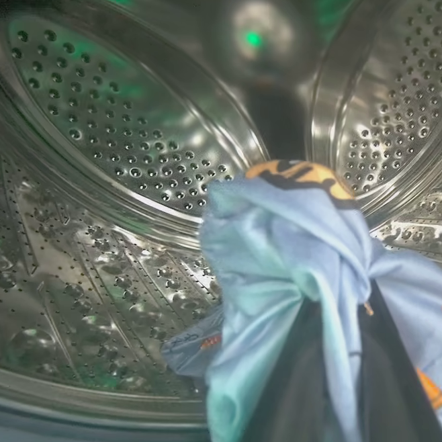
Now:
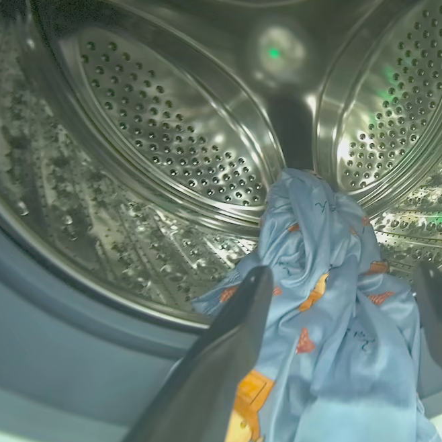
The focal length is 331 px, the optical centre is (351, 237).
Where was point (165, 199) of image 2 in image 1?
[134, 219]
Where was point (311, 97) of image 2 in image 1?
[303, 88]
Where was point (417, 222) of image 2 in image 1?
[433, 233]
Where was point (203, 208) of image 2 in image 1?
[181, 225]
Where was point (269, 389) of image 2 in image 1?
out of view
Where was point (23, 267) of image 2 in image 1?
out of view
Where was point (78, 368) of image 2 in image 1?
out of view
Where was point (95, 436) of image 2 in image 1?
out of view
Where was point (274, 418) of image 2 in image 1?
out of view
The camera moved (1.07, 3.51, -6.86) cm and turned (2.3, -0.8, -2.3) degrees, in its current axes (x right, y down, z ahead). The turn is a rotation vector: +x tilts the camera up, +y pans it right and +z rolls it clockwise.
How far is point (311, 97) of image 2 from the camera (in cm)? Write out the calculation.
Match in image 1: (303, 88)
Lens distortion: small
Without the rotation = (303, 88) rotated by (-2.3, 0.8, 2.3) degrees = (314, 102)
Shift in y = 102 − 97 = 5 px, too small to triangulate
Estimated depth ≈ 41.0 cm
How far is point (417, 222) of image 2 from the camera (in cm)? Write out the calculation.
Match in image 1: (433, 233)
Lens distortion: small
Without the rotation = (433, 233) rotated by (-2.3, 0.8, 2.3) degrees = (438, 250)
Shift in y = 250 − 222 = 28 px
Pixels from centre = 250 − 237 = 13 px
Depth = (focal length × move down − pixels from centre × move ahead) / shift = (331 × 3.51 − 13 × (-6.86)) / 28 = (1161.81 − (-89.18)) / 28 = 1250.99 / 28 = 44.7 cm
